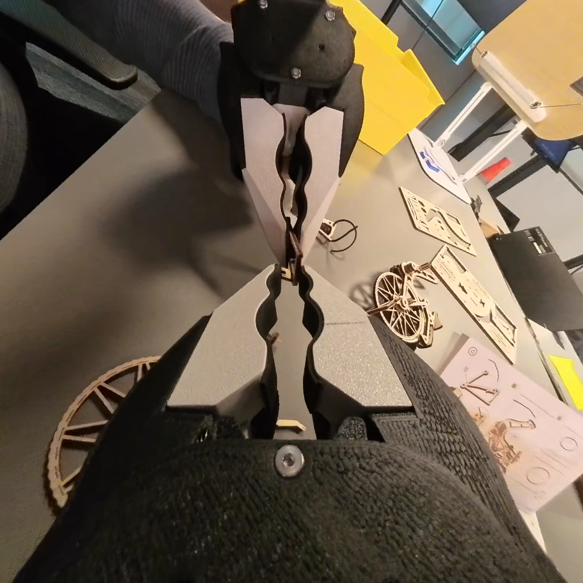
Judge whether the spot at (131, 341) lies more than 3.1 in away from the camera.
Yes.
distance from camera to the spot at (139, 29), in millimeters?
213 mm.
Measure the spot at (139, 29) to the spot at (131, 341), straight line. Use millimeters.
274 mm.
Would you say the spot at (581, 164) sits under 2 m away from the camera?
No.
